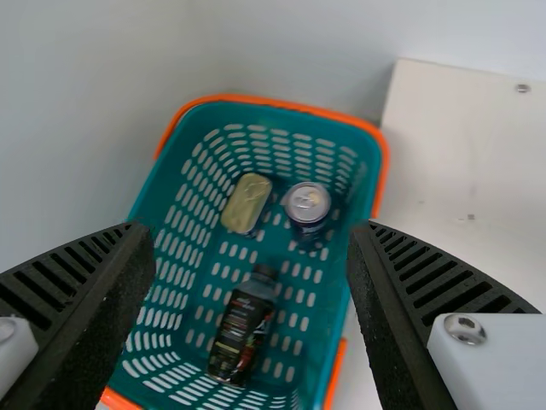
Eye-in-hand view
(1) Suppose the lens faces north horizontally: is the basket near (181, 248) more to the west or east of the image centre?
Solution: west
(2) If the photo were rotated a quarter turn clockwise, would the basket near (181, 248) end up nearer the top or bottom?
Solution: top
